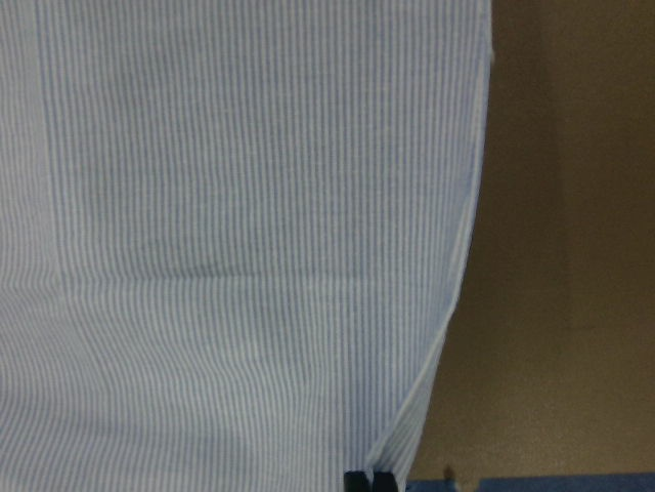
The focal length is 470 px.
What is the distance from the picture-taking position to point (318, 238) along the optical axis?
6.68 inches

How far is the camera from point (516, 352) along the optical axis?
17.4cm

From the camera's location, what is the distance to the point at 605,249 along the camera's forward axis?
0.540 ft

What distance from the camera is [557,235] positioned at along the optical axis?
165 millimetres

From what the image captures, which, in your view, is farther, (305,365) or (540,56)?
(305,365)

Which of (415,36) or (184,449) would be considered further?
(184,449)

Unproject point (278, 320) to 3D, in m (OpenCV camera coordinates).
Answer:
(-0.018, 0.028, 0.174)

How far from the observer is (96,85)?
16.5 centimetres

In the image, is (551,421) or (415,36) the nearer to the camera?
(415,36)

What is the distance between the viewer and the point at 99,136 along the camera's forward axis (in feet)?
0.553

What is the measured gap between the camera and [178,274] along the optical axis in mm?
173

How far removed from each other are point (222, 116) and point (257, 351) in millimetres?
85

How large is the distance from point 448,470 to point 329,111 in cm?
14.4

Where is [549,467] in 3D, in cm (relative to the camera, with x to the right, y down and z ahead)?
(8.4, 8.6, 18.1)

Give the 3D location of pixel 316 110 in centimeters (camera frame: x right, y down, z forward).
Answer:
(-0.4, -4.6, 16.2)

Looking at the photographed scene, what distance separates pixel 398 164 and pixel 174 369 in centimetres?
11.3

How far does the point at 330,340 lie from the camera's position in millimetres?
176

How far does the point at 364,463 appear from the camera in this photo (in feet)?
0.584

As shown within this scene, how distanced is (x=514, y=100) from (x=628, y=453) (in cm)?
13.8

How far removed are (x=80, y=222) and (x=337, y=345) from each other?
0.342ft

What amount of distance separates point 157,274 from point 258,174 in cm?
5.2
